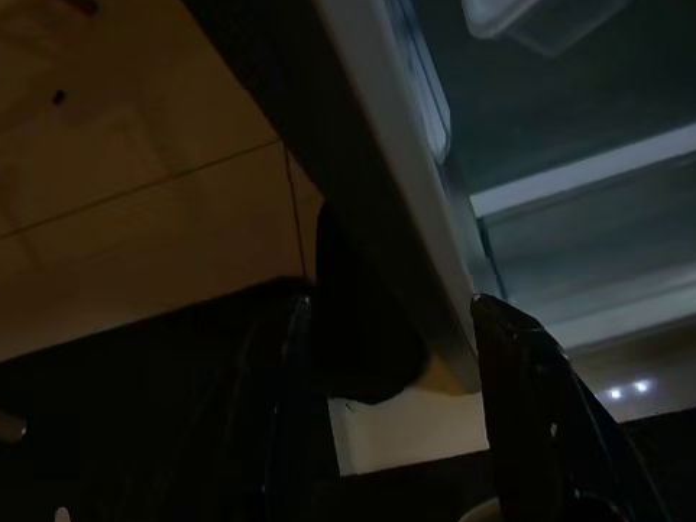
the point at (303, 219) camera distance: 29 inches
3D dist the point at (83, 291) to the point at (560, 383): 32 inches
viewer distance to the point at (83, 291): 31 inches
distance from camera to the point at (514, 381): 3 inches
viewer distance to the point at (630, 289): 17 inches
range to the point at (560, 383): 3 inches
